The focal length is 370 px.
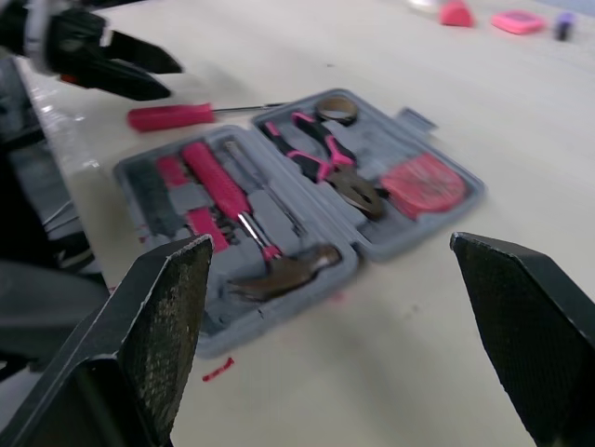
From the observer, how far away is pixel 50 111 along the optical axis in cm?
41.7

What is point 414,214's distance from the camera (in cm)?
26.5

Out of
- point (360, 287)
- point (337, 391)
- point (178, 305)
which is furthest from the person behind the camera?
point (360, 287)

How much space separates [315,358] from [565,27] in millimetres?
569

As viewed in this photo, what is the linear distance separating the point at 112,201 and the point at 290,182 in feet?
0.503

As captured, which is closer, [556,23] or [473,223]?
[473,223]

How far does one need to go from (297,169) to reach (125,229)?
0.144 metres

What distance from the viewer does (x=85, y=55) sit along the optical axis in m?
0.314

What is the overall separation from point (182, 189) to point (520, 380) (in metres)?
0.263

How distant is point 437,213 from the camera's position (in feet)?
0.864

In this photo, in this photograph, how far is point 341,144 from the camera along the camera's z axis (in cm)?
32.3

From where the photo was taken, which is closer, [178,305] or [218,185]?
[178,305]

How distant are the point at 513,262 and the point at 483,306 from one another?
1.7 cm

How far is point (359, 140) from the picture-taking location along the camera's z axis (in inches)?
13.28

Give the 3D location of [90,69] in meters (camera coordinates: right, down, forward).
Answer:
(-0.186, -0.138, 0.320)

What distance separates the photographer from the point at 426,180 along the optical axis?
0.284 m

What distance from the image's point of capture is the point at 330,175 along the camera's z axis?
29.6 cm

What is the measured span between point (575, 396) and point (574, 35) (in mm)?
644

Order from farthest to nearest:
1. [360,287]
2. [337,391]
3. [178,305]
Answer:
[360,287] > [337,391] > [178,305]

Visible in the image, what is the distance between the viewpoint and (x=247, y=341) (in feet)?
0.699

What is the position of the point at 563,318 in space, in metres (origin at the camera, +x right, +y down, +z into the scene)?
(0.044, 0.016, 0.060)

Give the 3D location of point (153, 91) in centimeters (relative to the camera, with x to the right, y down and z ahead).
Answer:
(-14.2, -12.9, 35.2)

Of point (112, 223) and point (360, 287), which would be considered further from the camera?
point (112, 223)
